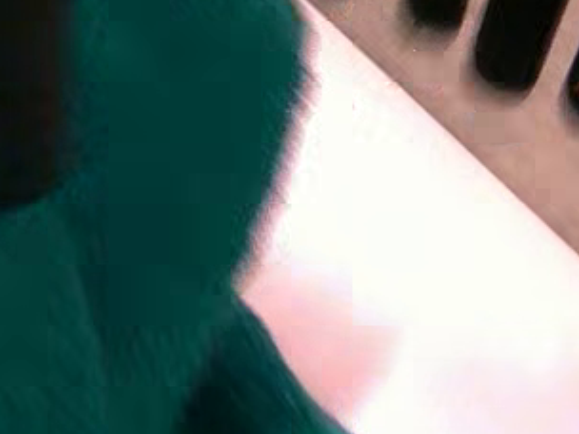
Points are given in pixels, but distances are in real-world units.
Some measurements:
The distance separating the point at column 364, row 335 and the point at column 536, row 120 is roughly 33.6 centimetres.
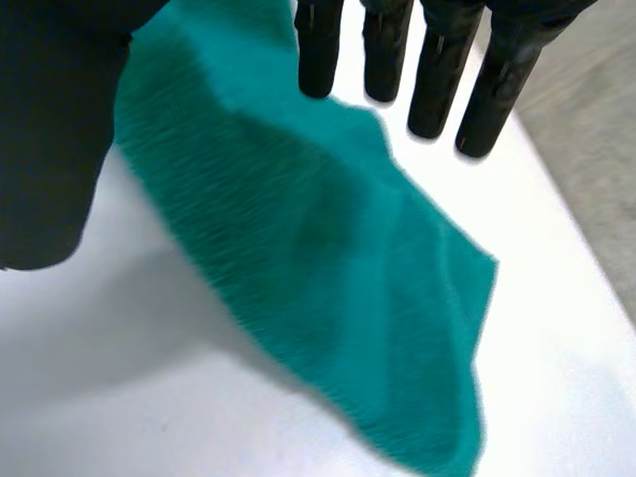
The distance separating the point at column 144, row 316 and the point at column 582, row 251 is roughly 60.0 centimetres.
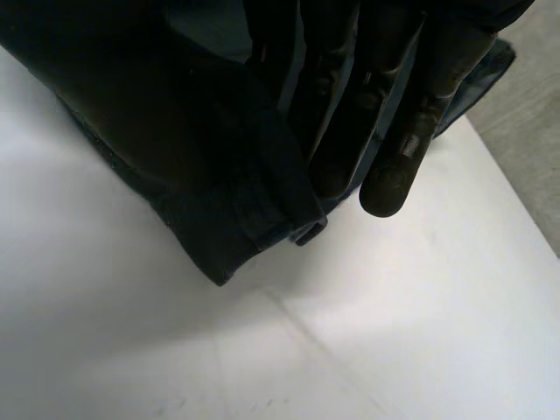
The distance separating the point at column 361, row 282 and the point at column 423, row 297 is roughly 5.5 centimetres.
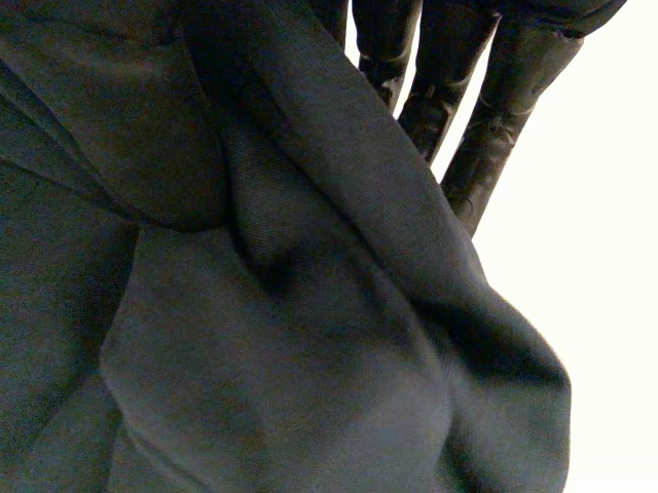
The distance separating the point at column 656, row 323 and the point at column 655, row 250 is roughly 6.9 centimetres.
